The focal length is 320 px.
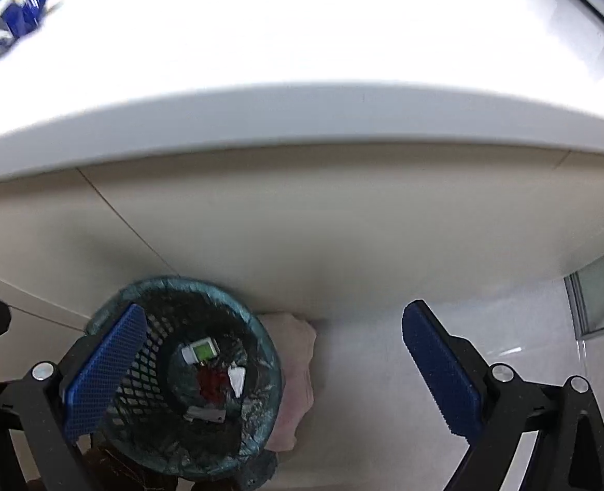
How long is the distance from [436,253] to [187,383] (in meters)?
0.520

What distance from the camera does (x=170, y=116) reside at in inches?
4.87

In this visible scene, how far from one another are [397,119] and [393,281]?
39.2 cm

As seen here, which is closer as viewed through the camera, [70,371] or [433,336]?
[70,371]

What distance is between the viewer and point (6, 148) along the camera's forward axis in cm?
11.6

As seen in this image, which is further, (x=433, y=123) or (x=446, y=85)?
(x=433, y=123)

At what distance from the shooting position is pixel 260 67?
4.68 inches

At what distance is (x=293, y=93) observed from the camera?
0.397ft

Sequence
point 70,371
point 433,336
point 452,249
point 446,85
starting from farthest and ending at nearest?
point 452,249, point 446,85, point 433,336, point 70,371

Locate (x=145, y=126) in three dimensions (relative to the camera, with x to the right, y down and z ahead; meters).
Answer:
(-0.071, -0.054, 0.127)

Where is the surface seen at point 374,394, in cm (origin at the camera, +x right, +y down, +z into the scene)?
(21.1, 42.6, 83.0)

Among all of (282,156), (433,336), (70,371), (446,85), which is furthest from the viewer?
(282,156)

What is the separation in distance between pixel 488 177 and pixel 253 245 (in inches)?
8.92

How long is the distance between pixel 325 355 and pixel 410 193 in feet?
2.342

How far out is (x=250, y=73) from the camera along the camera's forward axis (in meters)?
0.117

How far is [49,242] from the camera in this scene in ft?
0.926

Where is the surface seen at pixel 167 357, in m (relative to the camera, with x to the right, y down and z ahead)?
(-0.265, 0.232, 0.578)

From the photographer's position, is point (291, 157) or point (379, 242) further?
point (379, 242)

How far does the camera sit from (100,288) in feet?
1.518

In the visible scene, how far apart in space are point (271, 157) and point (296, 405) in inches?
22.20

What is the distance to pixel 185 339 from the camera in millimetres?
586

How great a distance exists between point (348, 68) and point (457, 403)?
0.421 ft

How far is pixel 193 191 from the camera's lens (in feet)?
0.714
